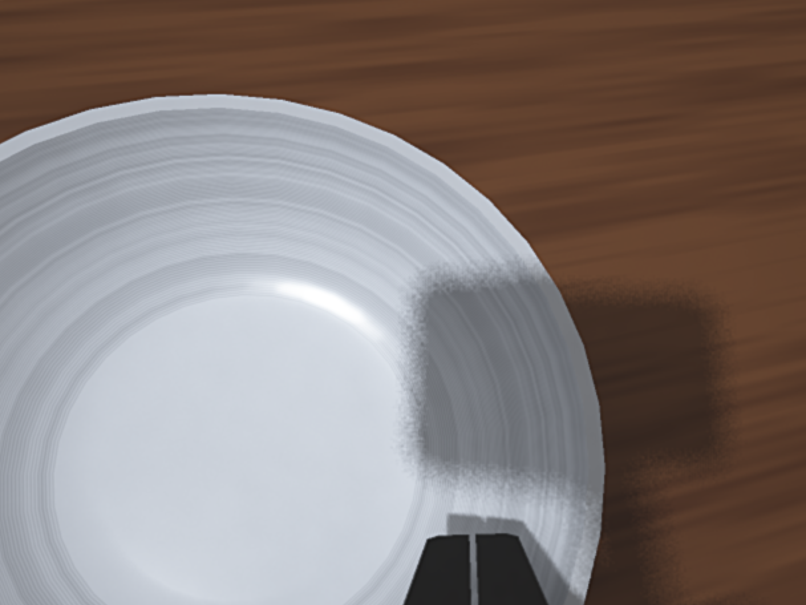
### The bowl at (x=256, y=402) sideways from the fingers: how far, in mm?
44 to the left

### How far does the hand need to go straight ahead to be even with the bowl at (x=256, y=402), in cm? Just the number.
2.6

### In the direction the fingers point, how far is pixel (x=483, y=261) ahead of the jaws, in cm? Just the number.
2.8

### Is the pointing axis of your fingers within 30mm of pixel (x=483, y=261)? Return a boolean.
false

